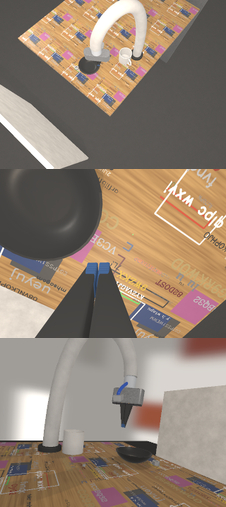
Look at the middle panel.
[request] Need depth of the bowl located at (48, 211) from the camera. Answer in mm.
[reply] 223 millimeters from the camera.
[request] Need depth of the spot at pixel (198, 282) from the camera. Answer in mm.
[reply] 277 millimeters from the camera.
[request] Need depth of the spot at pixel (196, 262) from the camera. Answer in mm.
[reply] 262 millimeters from the camera.
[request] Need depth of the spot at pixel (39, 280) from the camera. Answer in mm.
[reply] 271 millimeters from the camera.
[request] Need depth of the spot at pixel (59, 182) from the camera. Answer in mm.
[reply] 209 millimeters from the camera.
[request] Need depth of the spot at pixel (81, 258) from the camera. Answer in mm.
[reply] 257 millimeters from the camera.
